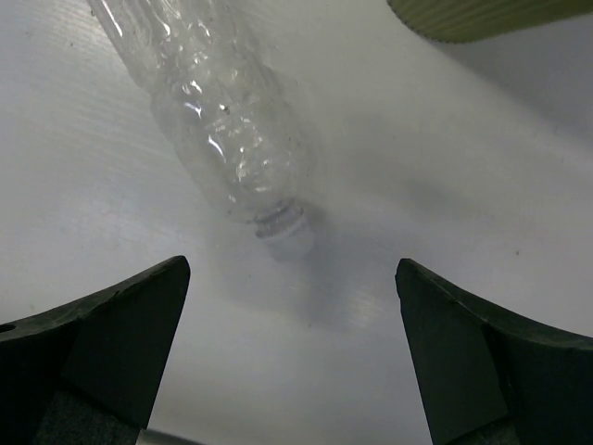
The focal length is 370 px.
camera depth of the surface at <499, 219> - 0.26 meters
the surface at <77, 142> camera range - 0.23 meters
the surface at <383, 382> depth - 0.29 meters
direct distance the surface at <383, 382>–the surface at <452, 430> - 0.22 meters
